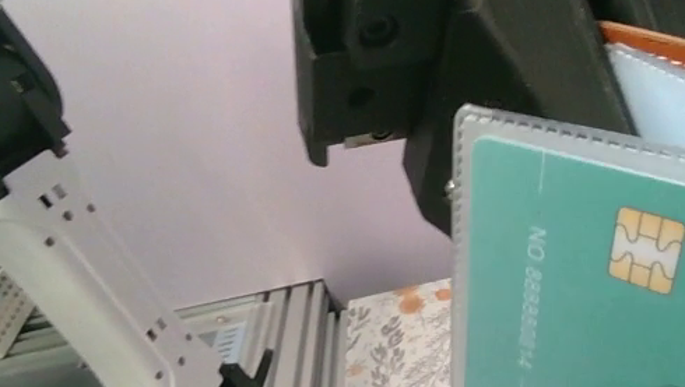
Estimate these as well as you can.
Q: Depth to the point at (597,38), please. Use cm. Just the number.
A: 10.2
Q: Which has more distance from the camera: the point at (343,215) or the point at (246,41)?
A: point at (343,215)
Q: Work out how far the point at (359,253) is from the camera's viewpoint. Use cm. Just the number.
A: 74.6
Q: Give me the direct distance from the point at (84,375) to the point at (69,187). Use cm. Just the number.
A: 47.0
Q: the depth at the point at (101,4) in cm? Just the number.
A: 61.6
